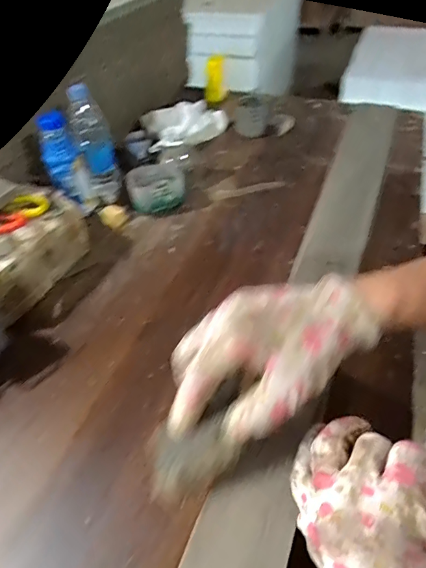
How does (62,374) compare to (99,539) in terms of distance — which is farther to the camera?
(62,374)

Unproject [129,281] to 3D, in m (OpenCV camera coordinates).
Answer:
(-0.138, -0.004, 0.676)

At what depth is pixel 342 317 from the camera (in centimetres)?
25.2

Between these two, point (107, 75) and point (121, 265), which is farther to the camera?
point (107, 75)

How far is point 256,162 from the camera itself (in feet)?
3.100

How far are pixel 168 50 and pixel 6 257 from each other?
87.0cm

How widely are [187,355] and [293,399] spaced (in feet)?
0.240

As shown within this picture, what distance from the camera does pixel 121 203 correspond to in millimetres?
837

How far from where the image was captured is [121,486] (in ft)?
1.452

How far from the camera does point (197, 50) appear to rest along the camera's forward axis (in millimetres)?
1991

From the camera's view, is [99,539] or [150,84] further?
[150,84]

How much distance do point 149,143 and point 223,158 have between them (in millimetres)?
199

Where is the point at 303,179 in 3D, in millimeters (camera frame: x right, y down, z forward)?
(195, -226, 877)

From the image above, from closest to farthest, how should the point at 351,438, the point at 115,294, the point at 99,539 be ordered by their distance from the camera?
1. the point at 351,438
2. the point at 99,539
3. the point at 115,294

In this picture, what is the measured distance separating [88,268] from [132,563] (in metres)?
0.440

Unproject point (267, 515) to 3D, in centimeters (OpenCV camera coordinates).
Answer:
(3.7, 15.5, 27.3)

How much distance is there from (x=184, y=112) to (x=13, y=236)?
55.7 cm

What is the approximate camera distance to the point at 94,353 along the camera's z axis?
0.589 metres

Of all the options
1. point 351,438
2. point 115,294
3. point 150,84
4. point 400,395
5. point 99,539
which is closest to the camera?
point 351,438

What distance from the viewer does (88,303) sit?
0.656m

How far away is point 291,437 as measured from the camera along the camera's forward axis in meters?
0.296

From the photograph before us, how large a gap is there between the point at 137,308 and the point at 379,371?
1.186 feet

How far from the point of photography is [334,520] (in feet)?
0.709
